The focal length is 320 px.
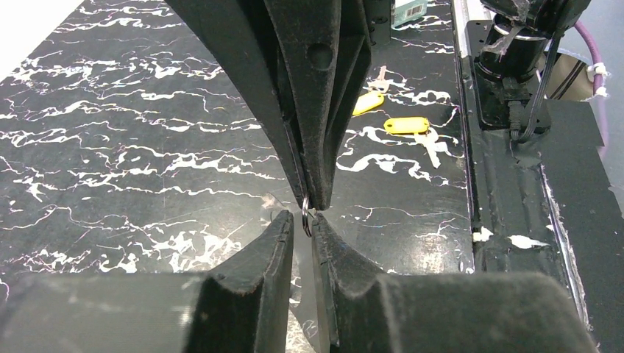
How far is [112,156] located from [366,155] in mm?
311

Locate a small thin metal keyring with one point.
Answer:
(306,219)

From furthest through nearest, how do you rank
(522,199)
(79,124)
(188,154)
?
(79,124)
(188,154)
(522,199)

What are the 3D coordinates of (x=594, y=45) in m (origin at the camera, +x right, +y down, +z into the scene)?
(0.344, -0.160, 0.376)

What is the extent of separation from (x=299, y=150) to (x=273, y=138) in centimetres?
1.1

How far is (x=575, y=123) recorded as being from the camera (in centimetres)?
33.8

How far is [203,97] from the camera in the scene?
435 millimetres

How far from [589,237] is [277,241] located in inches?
12.08

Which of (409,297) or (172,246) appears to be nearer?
(409,297)

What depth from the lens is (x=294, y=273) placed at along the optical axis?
286 millimetres

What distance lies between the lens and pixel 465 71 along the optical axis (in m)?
0.402

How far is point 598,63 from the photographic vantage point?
372mm

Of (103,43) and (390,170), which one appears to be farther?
(103,43)

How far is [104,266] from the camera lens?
0.312 m

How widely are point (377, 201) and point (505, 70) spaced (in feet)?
0.736

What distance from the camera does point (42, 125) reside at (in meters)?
0.444

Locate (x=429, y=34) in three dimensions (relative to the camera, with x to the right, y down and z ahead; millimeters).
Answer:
(176, -207, 452)

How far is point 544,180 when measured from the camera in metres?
0.306
